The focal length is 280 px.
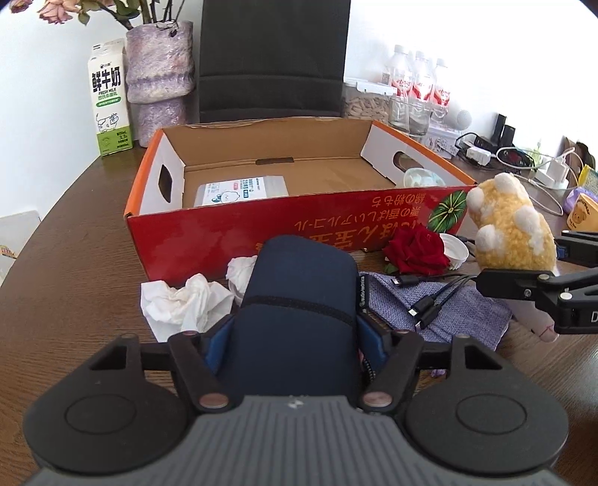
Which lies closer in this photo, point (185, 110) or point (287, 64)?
point (287, 64)

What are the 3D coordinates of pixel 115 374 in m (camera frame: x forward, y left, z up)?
(0.060, 0.050, -0.035)

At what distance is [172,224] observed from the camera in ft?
0.558

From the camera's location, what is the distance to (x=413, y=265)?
0.218 metres

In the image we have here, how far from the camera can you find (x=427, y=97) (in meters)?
0.525

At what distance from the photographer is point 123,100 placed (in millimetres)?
393

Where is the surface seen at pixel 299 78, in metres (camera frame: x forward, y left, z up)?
(0.423, -0.005, 0.302)

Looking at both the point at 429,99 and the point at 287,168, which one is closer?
the point at 287,168

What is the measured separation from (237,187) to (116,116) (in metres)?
0.386

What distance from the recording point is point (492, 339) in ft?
0.543

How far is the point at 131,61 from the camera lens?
335mm

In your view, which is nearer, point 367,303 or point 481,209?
point 367,303

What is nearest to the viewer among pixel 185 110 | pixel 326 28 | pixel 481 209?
pixel 481 209

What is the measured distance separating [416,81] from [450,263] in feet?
1.609

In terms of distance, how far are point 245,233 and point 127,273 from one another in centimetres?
12.0

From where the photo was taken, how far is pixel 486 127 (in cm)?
63.9

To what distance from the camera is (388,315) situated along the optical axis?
196mm

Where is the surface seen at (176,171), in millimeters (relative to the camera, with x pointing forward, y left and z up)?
(316, 150, 99)

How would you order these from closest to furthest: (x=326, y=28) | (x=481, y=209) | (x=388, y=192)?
(x=481, y=209), (x=388, y=192), (x=326, y=28)

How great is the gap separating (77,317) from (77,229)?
144 mm

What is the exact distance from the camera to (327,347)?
119 mm

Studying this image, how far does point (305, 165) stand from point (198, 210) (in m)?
0.264

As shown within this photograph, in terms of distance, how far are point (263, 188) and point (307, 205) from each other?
66 mm
